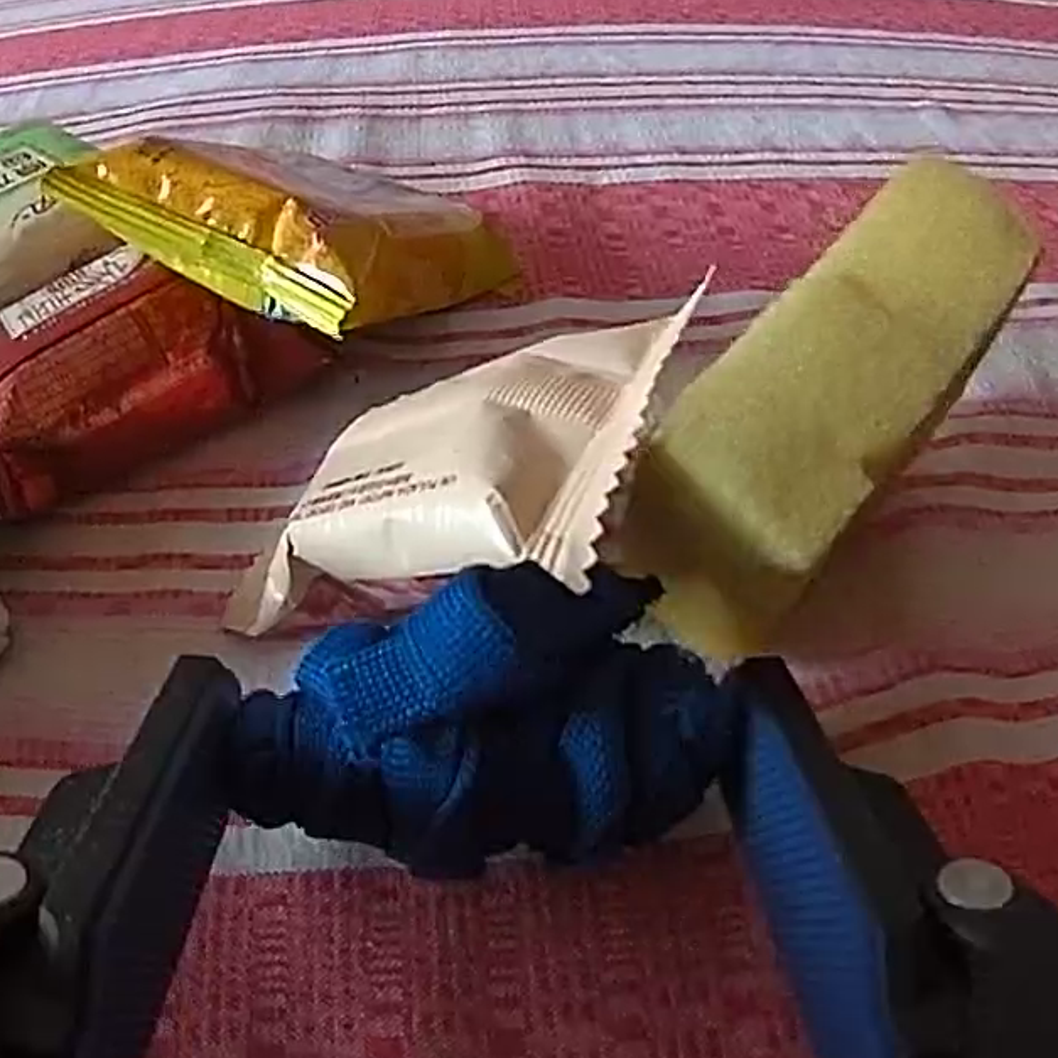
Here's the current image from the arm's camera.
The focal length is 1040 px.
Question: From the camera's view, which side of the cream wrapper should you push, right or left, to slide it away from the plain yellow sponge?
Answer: right

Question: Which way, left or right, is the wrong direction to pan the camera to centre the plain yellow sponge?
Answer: left

